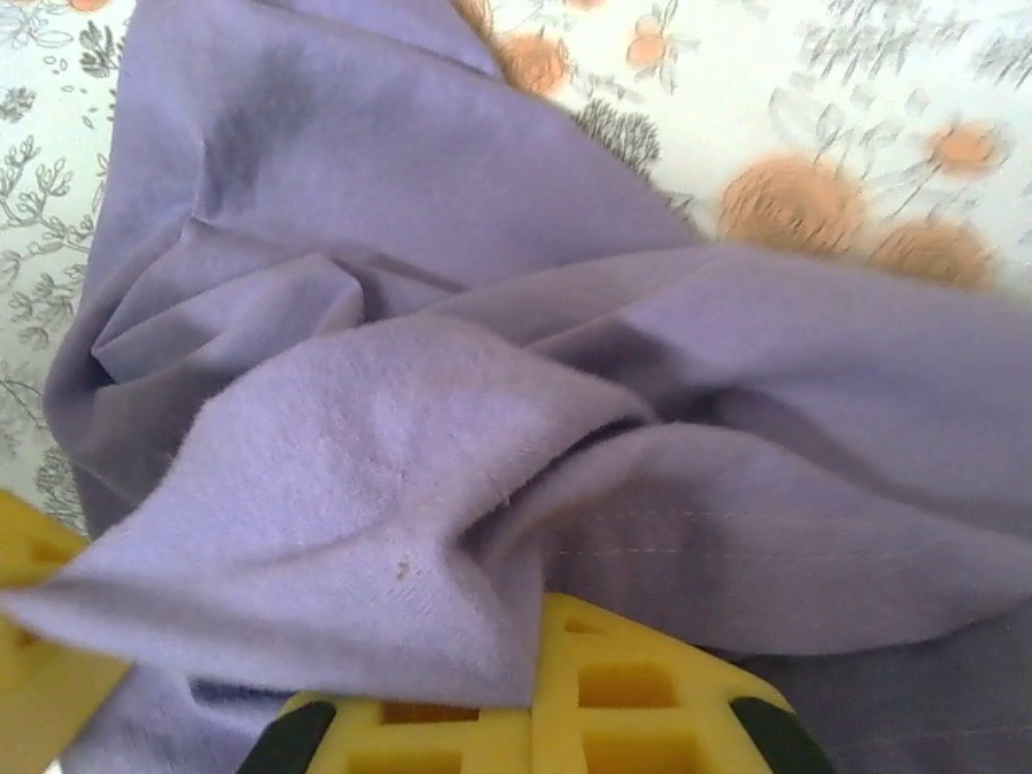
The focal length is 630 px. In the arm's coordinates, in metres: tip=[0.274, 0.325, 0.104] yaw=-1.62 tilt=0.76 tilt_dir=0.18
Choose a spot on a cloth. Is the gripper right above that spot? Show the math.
Cloth: at (403, 371)
Spot straight below the gripper: (591, 603)
Gap right in the picture ≈ -0.011 m
Gap up in the picture ≈ 0.032 m
Picture right, in the arm's axes = (cos(yaw), sin(yaw)) = (cos(-1.62), sin(-1.62)) = (-0.049, -0.999)
Picture up, in the arm's axes = (-sin(yaw), cos(yaw)) = (0.999, -0.049)
Move = gap right * picture right + gap up * picture up = -0.011 * (-0.049, -0.999) + 0.032 * (0.999, -0.049) = (0.033, 0.009) m
Goal = tip + move = (0.274, 0.325) + (0.033, 0.009) = (0.307, 0.334) m
Distance to move = sqrt(0.033^2 + 0.009^2) = 0.034 m
Lined up (within 0.02 m)? 0.034 >= 0.02, so no
